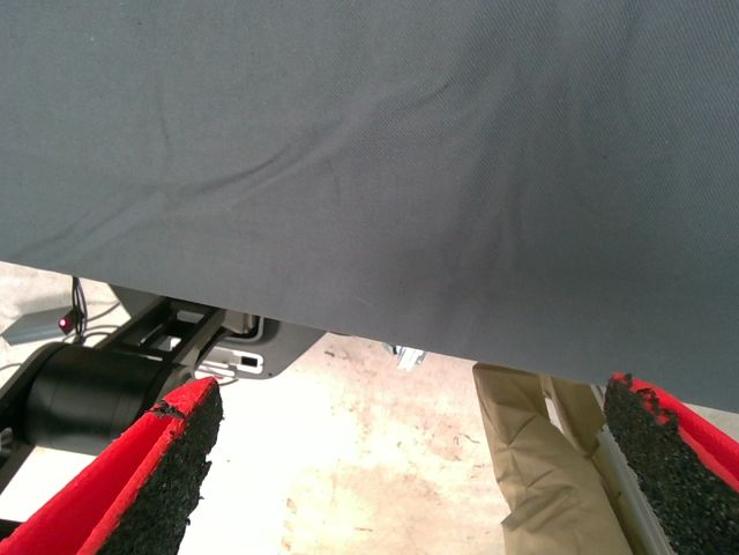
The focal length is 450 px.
Operator: Could you estimate how far the spot at pixel <40, 180> is from the camera?
Robot: about 8.5 inches
Operator: Need depth of the spot at pixel <346, 382> from the camera.
Robot: about 63.4 inches
Operator: How far are the spot at pixel <346, 382> and the spot at pixel <428, 260> from each other?
Robot: about 57.0 inches
